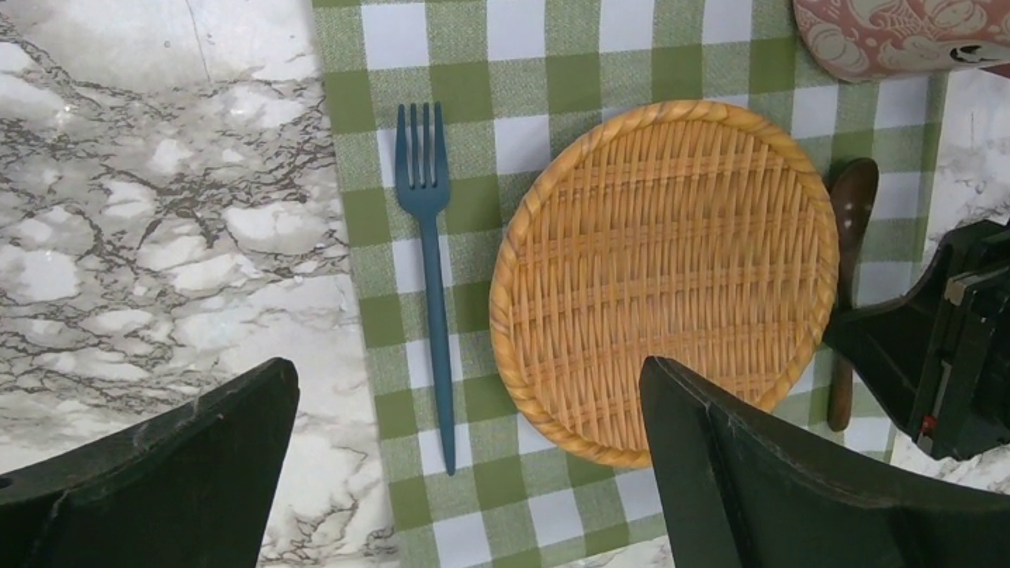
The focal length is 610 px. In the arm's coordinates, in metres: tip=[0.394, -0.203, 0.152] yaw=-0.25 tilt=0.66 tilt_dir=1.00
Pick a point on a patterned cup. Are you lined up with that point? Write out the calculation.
Patterned cup: at (940, 6)
Spot straight below the gripper: (411, 266)
Error right in the picture ≈ 0.180 m
Error up in the picture ≈ 0.101 m
Picture right, in the arm's axes = (cos(yaw), sin(yaw)) = (cos(-0.25), sin(-0.25)) = (0.969, -0.247)
Picture up, in the arm's axes = (-sin(yaw), cos(yaw)) = (0.247, 0.969)
Move = error right · picture right + error up · picture up = 0.180 · (0.969, -0.247) + 0.101 · (0.247, 0.969) = (0.199, 0.053) m
Target = tip + move = (0.394, -0.203) + (0.199, 0.053) = (0.593, -0.150) m
Length of the move = √(0.199² + 0.053²) = 0.206 m
Lined up (within 0.02 m)? 0.206 ≥ 0.02, so no
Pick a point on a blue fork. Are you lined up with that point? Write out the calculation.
Blue fork: at (426, 229)
Spot straight below the gripper: (411, 266)
Error right in the picture ≈ 0.006 m
Error up in the picture ≈ 0.016 m
Picture right, in the arm's axes = (cos(yaw), sin(yaw)) = (cos(-0.25), sin(-0.25)) = (0.969, -0.247)
Picture up, in the arm's axes = (-sin(yaw), cos(yaw)) = (0.247, 0.969)
Move = error right · picture right + error up · picture up = 0.006 · (0.969, -0.247) + 0.016 · (0.247, 0.969) = (0.010, 0.014) m
Target = tip + move = (0.394, -0.203) + (0.010, 0.014) = (0.404, -0.189) m
Length of the move = √(0.010² + 0.014²) = 0.017 m
Lined up (within 0.02 m)? 0.017 < 0.02, so yes
